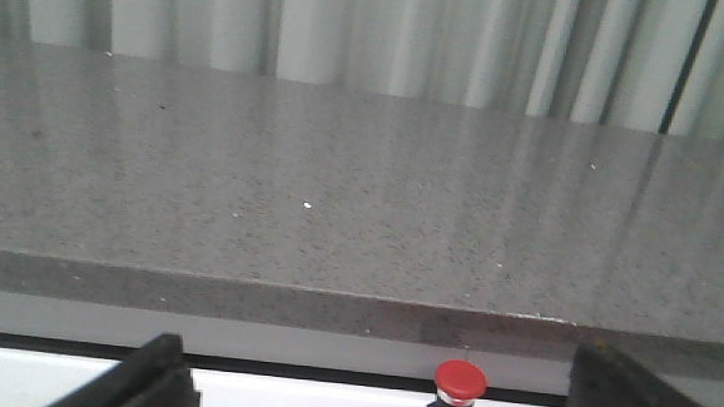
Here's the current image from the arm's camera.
[request] Would you mind estimating how wide the red button is? [centimeters]
[reply] about 3.7cm
